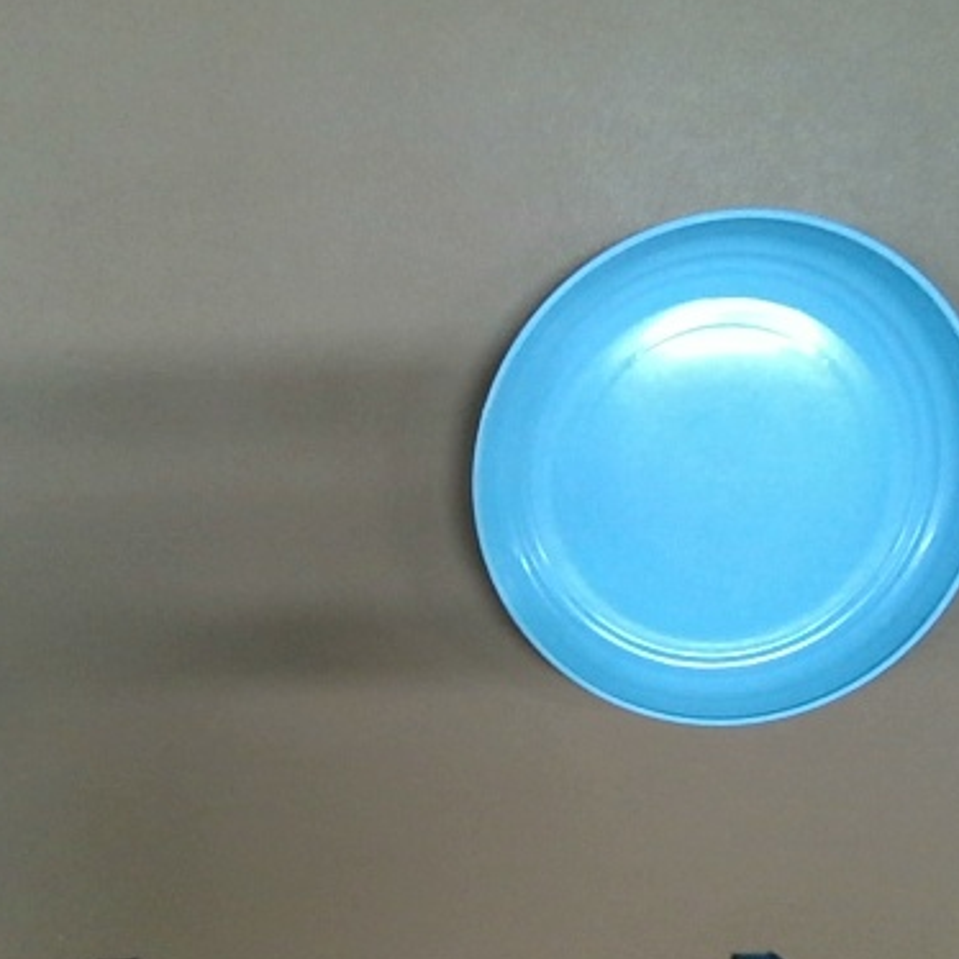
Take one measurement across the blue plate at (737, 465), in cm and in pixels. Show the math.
Actual size ≈ 19.6 cm
Edge pixels: (735, 211), (735, 721)
Apparent size = 721 - 211 = 510 px
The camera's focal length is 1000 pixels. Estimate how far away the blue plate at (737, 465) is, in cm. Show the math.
Distance = focal length × actual size / apparent size = 1000 × 19.6 / 510 = 38.4 cm
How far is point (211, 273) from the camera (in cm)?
37.8
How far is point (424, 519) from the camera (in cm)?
40.7
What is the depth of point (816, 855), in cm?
45.4
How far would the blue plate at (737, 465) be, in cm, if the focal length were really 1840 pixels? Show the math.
Distance = focal length × actual size / apparent size = 1840 × 19.6 / 510 = 70.7 cm
